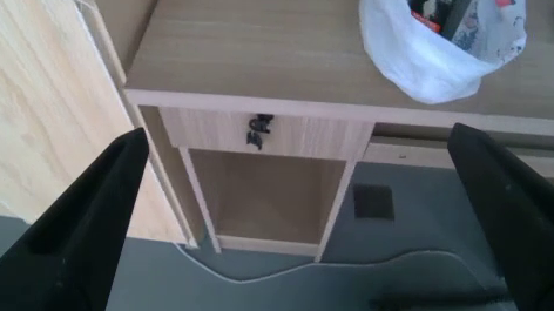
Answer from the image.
Operator: Is the surface at (452, 214) further away from the camera than the surface at (99, 1)? Yes or no?
Robot: Yes
Operator: Which lies at the greater depth: the surface at (175, 163) or the surface at (187, 288)? Reply in plain English.
Robot: My answer is the surface at (187, 288).
Operator: What is the distance between the camera and the surface at (29, 268) (m)? Reply in plain English.
Robot: Maybe 0.074 m.
Operator: ok so the surface at (288, 265) and the surface at (360, 163), which one is further away from the camera in this shot
Reply in plain English.
Robot: It would be the surface at (360, 163).
Operator: Estimate the real-world distance between the surface at (99, 1) and the surface at (360, 163). [m] Reply in plain English.
Robot: Close to 0.944 m.
